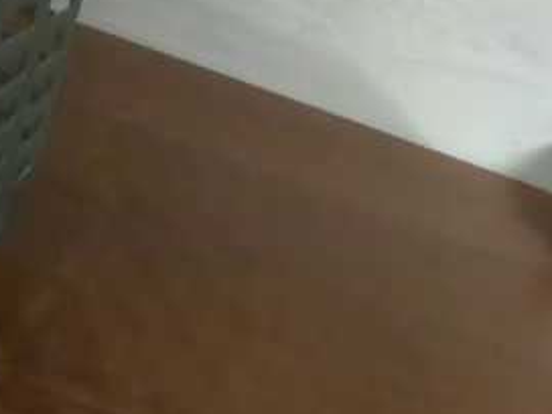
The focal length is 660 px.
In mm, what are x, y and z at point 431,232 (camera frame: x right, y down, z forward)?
(117, 19, 504)

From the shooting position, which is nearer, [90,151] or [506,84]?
[90,151]

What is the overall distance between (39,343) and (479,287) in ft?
0.965

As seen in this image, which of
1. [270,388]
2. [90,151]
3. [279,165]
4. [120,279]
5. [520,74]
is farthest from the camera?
[520,74]

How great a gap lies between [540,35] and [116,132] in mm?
369

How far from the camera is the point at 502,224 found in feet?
1.797

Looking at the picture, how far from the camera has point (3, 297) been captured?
329 mm

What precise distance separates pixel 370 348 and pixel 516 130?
32.3cm

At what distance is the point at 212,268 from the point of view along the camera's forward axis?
396 millimetres

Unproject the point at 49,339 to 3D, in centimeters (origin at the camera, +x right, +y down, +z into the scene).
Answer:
(-10.8, 6.3, 31.7)

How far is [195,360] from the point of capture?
0.335m

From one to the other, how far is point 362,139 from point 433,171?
0.230 feet

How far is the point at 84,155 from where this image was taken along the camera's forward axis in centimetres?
45.2

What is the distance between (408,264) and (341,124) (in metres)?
0.200

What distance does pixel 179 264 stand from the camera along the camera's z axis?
1.278ft

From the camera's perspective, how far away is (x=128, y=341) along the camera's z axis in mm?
331

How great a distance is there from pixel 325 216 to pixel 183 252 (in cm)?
12.3

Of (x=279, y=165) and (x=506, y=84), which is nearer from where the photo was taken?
(x=279, y=165)

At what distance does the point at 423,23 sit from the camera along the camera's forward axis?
0.580m

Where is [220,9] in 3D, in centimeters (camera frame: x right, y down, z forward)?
(-5.3, -18.7, 61.1)

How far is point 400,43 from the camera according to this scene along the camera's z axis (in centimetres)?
59.3

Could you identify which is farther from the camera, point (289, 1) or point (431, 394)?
point (289, 1)

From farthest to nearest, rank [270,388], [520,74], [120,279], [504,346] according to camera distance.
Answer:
[520,74] > [504,346] > [120,279] > [270,388]
